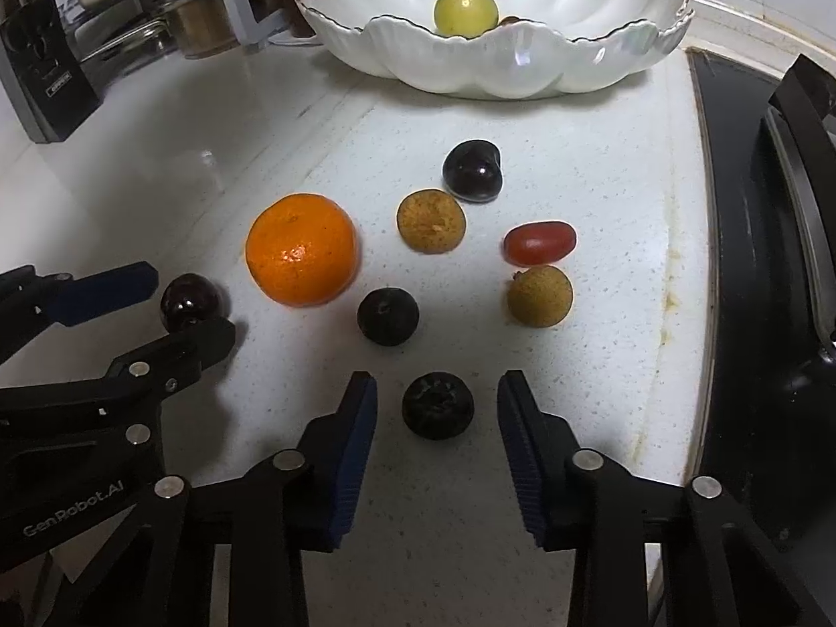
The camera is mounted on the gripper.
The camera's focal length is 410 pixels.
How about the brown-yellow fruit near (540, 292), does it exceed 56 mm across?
No.

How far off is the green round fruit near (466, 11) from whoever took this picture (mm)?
253 mm.

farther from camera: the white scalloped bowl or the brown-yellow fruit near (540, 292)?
The white scalloped bowl.

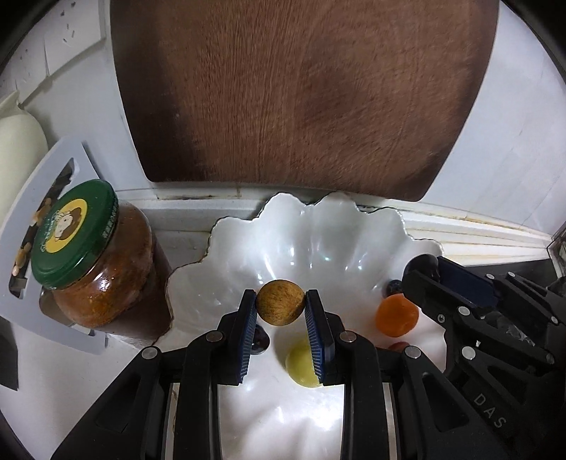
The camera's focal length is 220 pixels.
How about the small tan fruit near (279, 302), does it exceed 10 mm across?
Yes.

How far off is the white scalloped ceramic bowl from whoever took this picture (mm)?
234 mm.

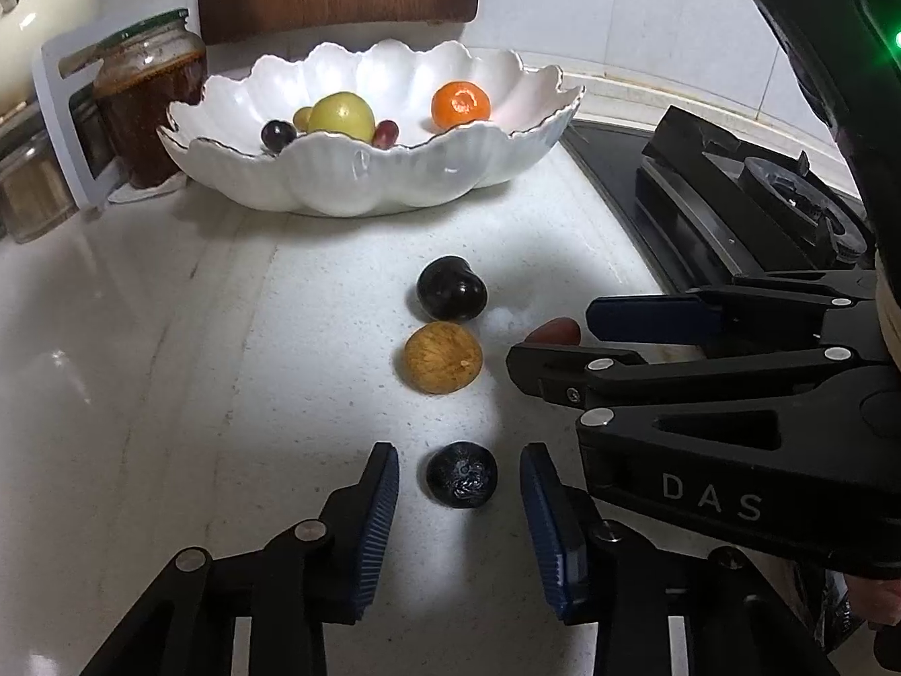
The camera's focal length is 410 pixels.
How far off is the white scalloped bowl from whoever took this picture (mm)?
160 mm.

